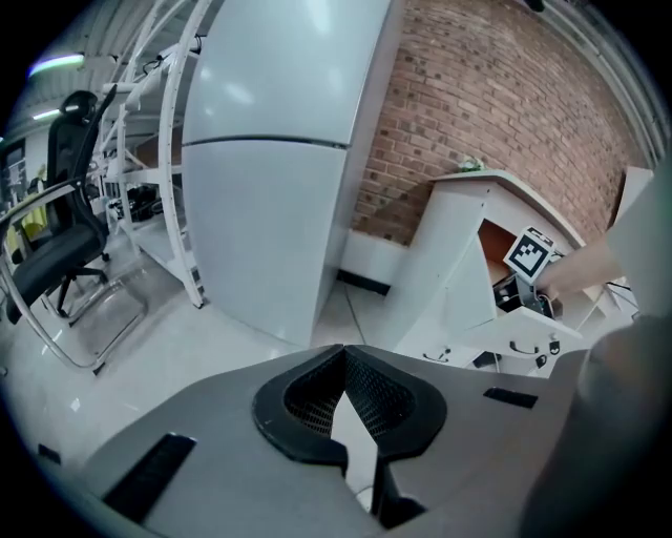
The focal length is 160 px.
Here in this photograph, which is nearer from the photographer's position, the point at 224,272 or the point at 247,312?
the point at 224,272

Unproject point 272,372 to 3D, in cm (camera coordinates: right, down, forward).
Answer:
(-3.5, 5.5, 7.0)

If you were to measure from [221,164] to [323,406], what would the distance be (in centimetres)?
47.7

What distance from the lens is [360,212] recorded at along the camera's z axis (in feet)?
2.85

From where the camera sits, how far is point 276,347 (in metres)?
0.59

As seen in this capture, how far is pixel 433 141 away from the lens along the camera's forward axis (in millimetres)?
594

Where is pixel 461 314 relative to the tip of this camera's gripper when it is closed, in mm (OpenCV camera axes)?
(243, 46, 166)

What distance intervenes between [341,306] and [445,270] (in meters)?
0.61

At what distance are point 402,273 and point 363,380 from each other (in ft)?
2.48

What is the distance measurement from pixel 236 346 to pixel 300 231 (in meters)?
0.57

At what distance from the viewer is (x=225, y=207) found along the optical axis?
1.129 feet

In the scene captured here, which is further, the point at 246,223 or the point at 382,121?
the point at 382,121

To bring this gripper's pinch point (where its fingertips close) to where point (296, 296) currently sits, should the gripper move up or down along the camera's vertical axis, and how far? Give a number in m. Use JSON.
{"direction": "down", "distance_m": 0.032}

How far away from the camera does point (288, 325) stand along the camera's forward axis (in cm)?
52.4

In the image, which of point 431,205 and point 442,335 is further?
point 431,205

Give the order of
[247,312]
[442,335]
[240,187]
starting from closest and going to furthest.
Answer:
[240,187] < [442,335] < [247,312]

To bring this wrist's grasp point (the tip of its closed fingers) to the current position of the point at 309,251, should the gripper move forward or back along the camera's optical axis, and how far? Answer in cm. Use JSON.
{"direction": "forward", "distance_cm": 24.5}

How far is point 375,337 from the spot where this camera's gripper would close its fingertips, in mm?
730

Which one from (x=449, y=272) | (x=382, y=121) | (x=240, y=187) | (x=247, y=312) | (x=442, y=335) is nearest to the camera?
(x=240, y=187)

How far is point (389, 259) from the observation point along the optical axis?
35.84 inches

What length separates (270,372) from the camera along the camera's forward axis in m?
0.07

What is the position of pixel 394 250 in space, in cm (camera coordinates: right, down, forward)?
(31.0, -9.3, 88.2)

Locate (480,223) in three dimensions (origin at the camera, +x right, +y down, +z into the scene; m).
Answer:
(0.301, -0.094, 0.270)

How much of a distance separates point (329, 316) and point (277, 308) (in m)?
0.36

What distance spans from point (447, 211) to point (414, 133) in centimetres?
51.1

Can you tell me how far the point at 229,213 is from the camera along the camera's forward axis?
351mm

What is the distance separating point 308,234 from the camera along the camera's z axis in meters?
0.34
